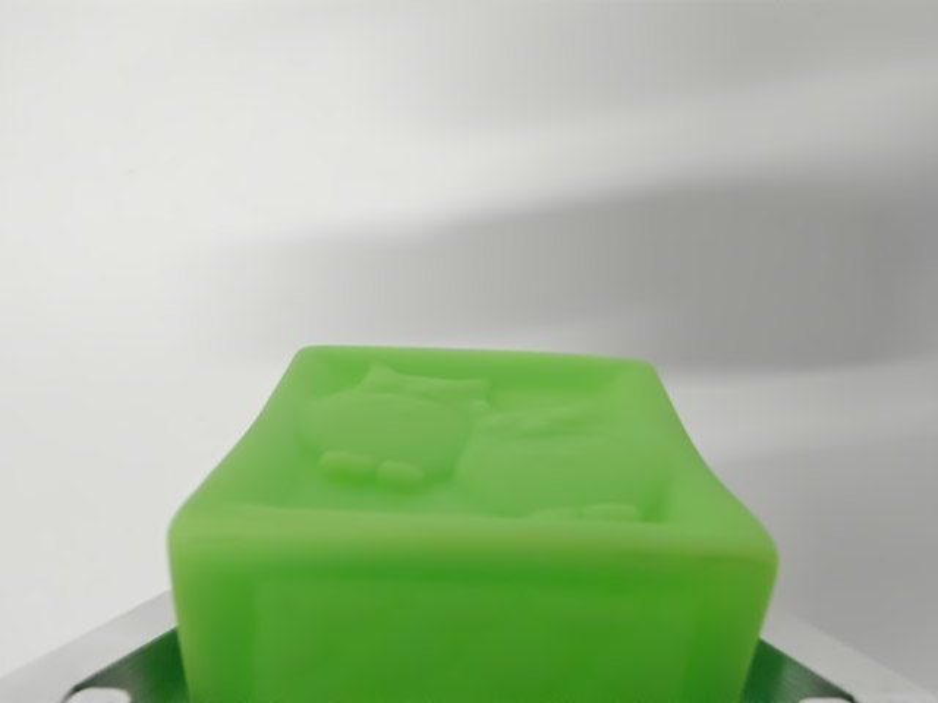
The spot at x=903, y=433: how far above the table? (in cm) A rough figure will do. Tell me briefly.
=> Relative to the table, the height of the spot at x=903, y=433 is 0 cm.
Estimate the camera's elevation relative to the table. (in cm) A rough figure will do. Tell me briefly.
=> The lens's height over the table is 23 cm.
